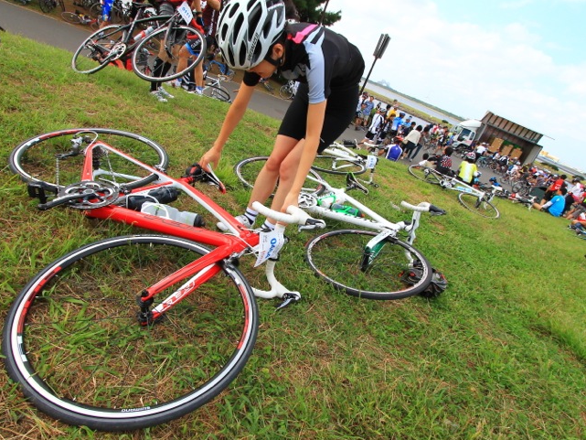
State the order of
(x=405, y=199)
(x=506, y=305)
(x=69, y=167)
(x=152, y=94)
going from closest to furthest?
(x=69, y=167) < (x=506, y=305) < (x=152, y=94) < (x=405, y=199)

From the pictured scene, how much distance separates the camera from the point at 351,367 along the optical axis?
6.60 feet

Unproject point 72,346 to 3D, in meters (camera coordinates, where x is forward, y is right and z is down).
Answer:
(1.49, -1.10, 0.63)

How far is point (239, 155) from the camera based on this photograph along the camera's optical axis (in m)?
4.68

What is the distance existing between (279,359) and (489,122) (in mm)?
54117

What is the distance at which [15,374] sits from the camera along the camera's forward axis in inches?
49.5

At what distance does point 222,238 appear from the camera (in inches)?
75.3

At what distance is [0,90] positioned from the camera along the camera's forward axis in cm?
329

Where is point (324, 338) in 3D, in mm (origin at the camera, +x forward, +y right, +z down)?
(2163, 217, 842)

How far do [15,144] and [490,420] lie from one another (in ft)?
14.2

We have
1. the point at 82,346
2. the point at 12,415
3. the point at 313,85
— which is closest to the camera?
the point at 12,415

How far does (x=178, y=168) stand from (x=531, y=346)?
13.1 feet

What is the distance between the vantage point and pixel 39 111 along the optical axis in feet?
10.7

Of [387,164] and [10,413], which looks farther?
[387,164]

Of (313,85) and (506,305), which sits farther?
(506,305)

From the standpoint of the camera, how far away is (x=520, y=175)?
25.6 metres

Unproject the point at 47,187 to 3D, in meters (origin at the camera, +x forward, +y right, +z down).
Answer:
(1.94, -1.60, -0.21)

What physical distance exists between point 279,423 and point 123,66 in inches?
348

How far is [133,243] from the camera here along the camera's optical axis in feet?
5.94

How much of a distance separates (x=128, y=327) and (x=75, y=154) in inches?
64.6

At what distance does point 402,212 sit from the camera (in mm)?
5243

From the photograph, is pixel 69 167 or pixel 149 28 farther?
pixel 149 28

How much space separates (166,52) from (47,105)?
2446 millimetres
